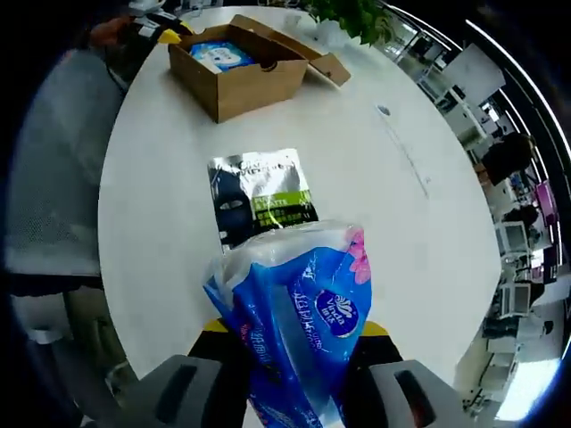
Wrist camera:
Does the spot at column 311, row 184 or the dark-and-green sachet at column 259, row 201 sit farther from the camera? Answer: The spot at column 311, row 184.
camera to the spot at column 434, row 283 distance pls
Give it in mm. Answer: Approximately 275mm.
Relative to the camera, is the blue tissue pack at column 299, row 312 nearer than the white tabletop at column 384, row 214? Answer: Yep.
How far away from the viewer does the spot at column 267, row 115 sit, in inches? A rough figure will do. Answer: Approximately 10in.
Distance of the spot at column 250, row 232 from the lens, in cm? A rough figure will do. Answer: Approximately 20cm.
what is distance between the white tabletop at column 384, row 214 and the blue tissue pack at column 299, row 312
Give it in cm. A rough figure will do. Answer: Approximately 26cm.
